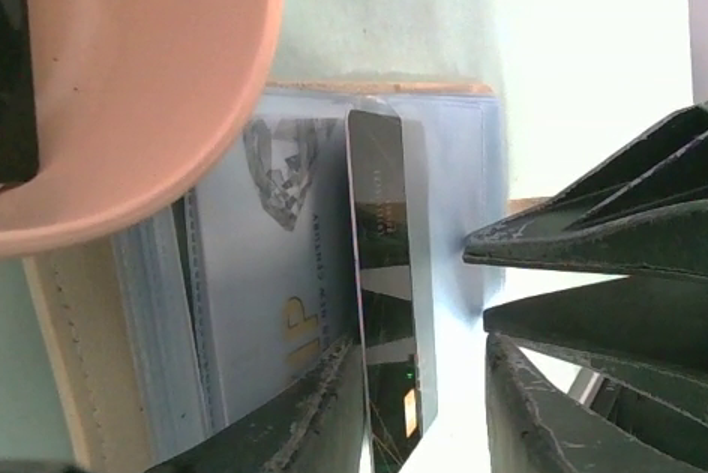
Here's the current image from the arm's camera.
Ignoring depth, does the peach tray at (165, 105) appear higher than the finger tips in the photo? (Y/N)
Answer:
Y
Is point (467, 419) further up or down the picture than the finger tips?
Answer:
down
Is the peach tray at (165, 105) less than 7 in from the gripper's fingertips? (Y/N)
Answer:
Y
